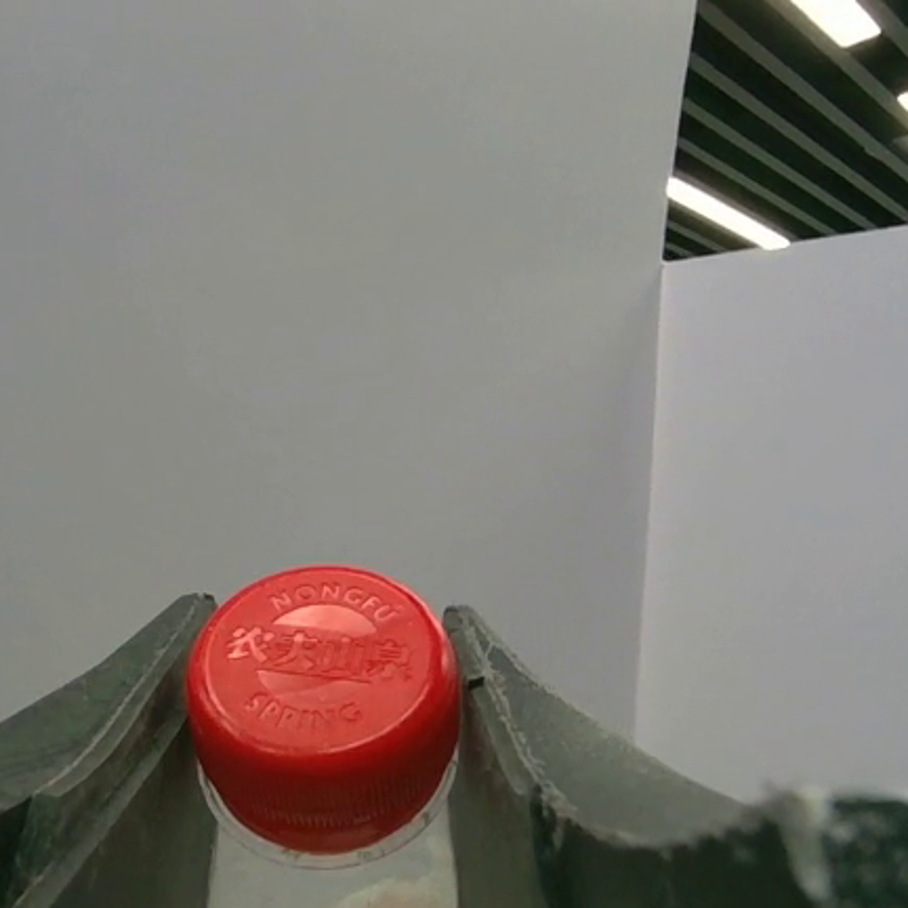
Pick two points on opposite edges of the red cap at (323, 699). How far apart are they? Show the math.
True span ≈ 3.5 cm
Endpoints: (323, 568), (323, 852)
Span in pixels = 852 − 568 = 284 px
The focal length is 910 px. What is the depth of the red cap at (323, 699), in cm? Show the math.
Depth = focal length × true span / span in pixels = 910 × 3.5 / 284 = 11.2 cm
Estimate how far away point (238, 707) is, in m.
0.106
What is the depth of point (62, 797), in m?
0.071
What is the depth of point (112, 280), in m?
0.501
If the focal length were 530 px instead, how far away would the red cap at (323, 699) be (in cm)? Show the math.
Depth = focal length × true span / span in pixels = 530 × 3.5 / 284 = 6.5 cm
